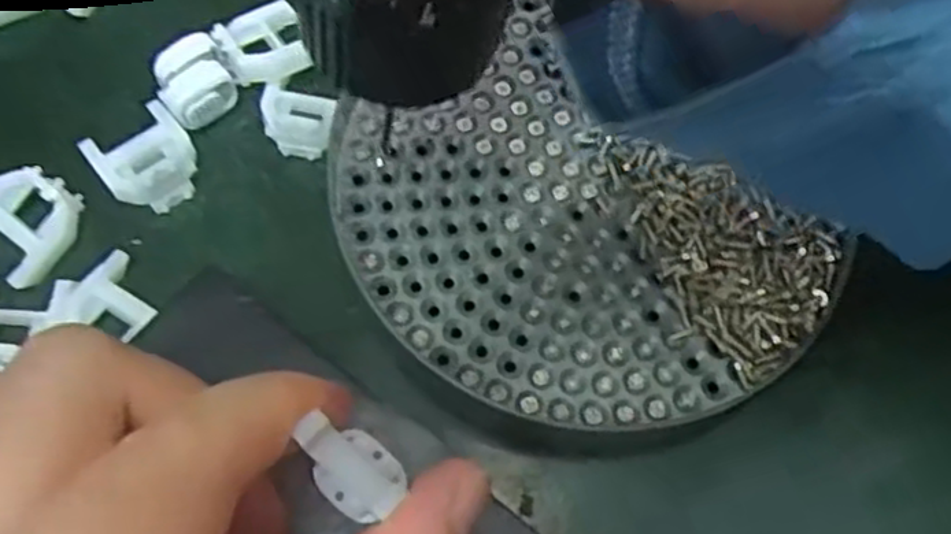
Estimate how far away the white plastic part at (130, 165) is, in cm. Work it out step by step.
Opposite edges: (146, 108), (194, 186)
Real size ≈ 2.1 cm
Apparent size = √((194 − 146)² + (186 − 108)²) = 92 px
Focal length ≈ 970 px
Distance from the camera = focal length × real size / apparent size = 970 × 2.1 / 92 = 22.1 cm
